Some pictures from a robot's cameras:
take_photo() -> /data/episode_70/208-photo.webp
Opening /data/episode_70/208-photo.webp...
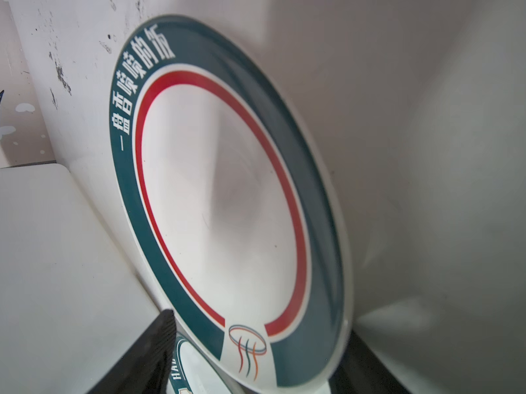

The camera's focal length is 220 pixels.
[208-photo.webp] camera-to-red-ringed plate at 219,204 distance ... 11 centimeters
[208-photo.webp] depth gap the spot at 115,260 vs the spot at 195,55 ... 19 centimeters
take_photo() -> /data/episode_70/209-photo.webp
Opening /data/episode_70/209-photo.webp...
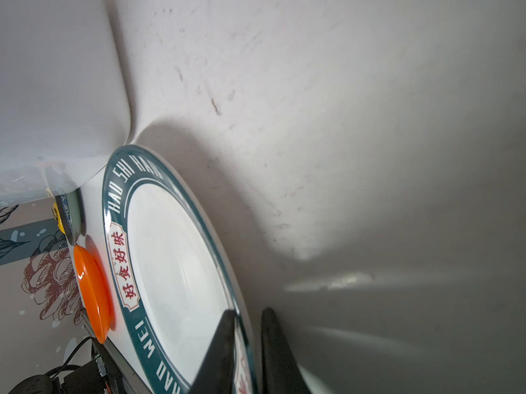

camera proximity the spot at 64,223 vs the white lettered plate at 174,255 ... The white lettered plate at 174,255
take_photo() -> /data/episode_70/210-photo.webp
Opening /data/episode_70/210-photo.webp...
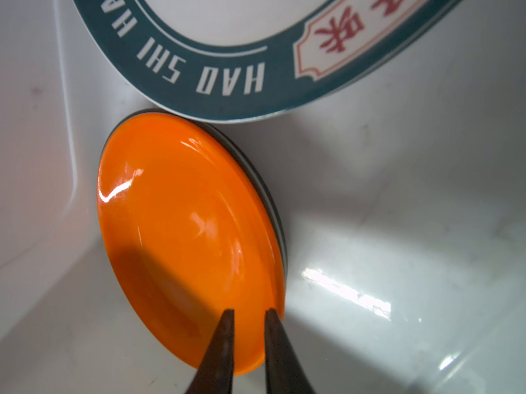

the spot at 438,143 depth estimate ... 9 centimeters
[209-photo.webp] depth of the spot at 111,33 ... 14 centimeters
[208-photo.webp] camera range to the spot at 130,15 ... 12 centimeters
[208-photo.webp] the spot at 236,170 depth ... 10 centimeters
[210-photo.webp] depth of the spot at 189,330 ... 15 centimeters
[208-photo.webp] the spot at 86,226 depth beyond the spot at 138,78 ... 18 centimeters
